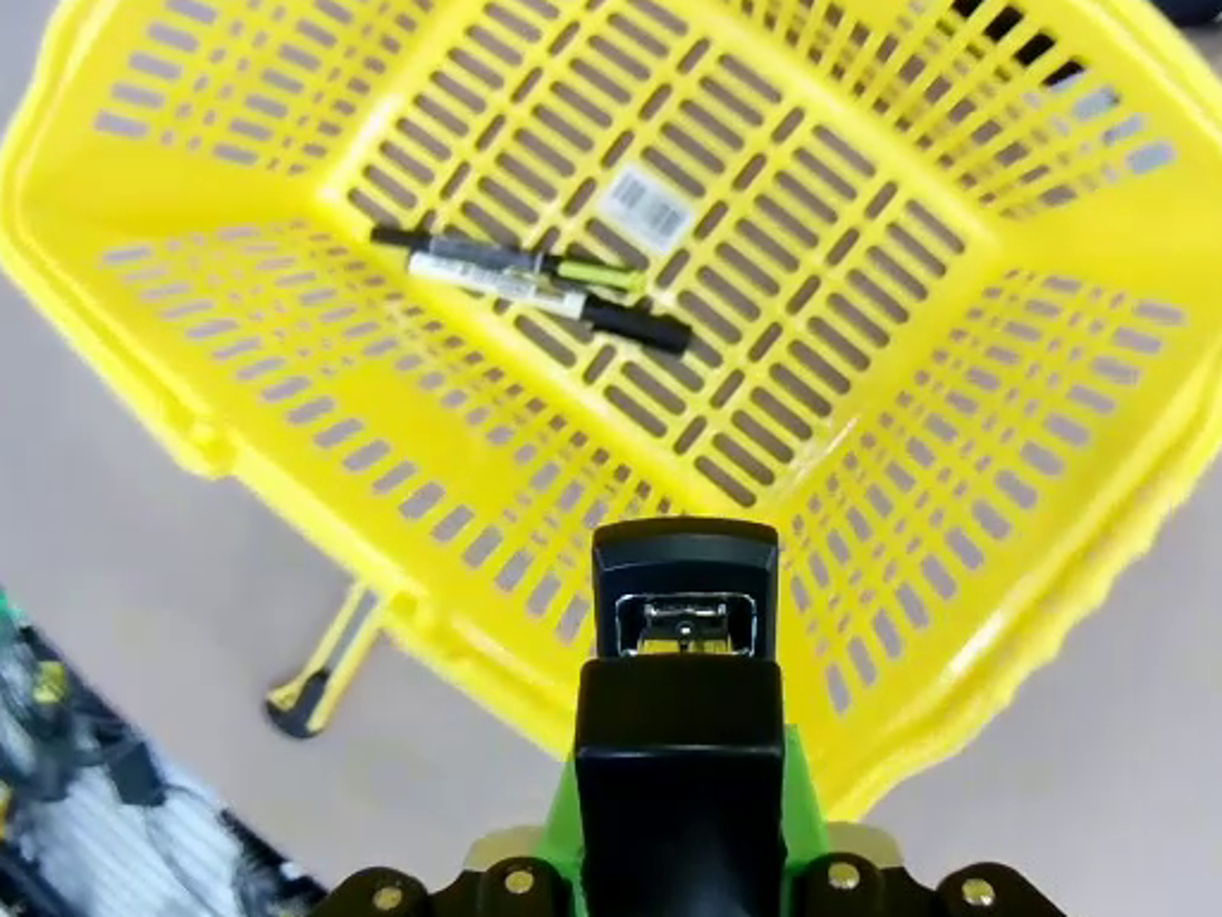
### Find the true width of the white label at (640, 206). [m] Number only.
0.040

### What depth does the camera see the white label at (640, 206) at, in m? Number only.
0.372

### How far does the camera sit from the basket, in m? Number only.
0.365

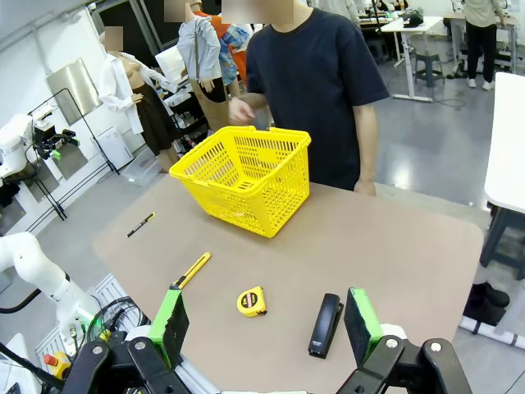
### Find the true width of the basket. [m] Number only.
0.342

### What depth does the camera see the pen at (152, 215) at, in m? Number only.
1.043

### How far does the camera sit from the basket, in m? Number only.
0.997

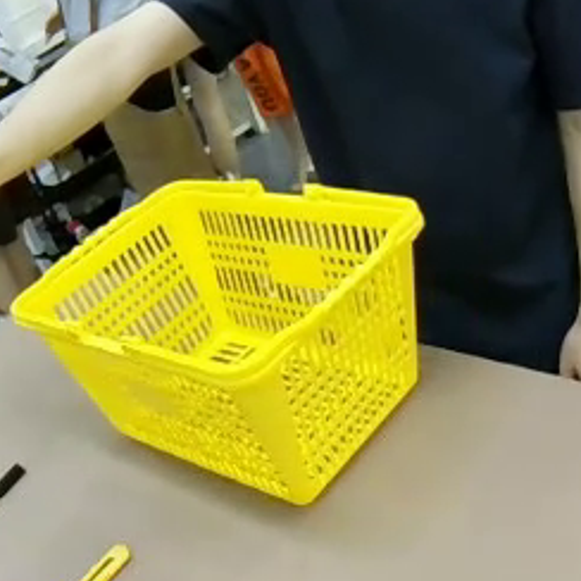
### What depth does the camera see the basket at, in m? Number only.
0.997

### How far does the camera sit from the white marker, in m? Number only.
0.936

